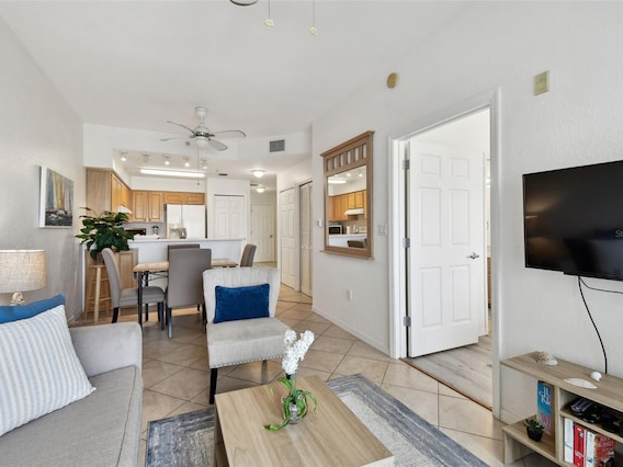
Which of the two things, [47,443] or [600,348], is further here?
[600,348]

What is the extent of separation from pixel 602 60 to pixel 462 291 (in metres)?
2.16

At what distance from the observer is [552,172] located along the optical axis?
5.15ft

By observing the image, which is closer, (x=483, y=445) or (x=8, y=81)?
(x=483, y=445)

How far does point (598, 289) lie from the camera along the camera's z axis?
1.52 m

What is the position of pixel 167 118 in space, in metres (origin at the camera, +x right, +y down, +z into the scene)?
(-2.02, -1.60, 4.17)

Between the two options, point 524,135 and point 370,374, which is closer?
point 524,135

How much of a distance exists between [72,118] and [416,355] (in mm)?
4989

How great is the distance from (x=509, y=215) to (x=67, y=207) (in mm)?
4485

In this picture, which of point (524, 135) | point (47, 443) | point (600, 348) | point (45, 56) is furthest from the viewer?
point (45, 56)

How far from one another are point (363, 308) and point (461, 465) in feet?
5.95

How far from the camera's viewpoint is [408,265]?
9.43 feet

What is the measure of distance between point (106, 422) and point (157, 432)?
803mm

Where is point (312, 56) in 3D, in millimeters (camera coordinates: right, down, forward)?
(1, -1622, 2764)

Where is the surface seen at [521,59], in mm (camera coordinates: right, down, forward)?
(1252, -1039, 1837)

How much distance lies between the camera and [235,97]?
11.6ft

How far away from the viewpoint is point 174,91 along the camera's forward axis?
3.37 meters

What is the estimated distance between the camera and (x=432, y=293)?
2.96 meters

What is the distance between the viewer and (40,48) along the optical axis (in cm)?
255

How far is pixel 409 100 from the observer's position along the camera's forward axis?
2.71 metres

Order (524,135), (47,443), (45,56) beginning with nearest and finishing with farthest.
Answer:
(47,443) < (524,135) < (45,56)

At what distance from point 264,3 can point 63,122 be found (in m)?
2.96

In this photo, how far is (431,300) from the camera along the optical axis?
296 centimetres
